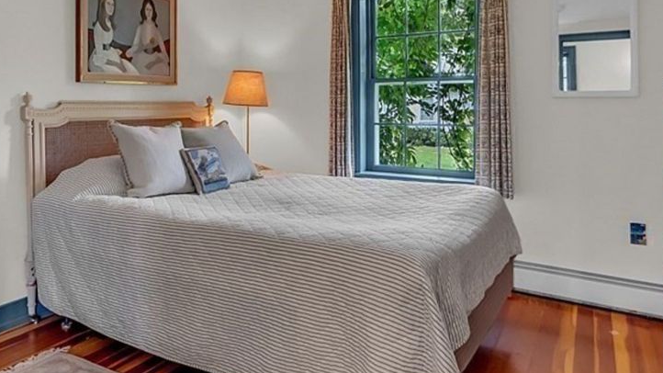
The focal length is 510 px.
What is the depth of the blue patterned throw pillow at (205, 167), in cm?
301.8
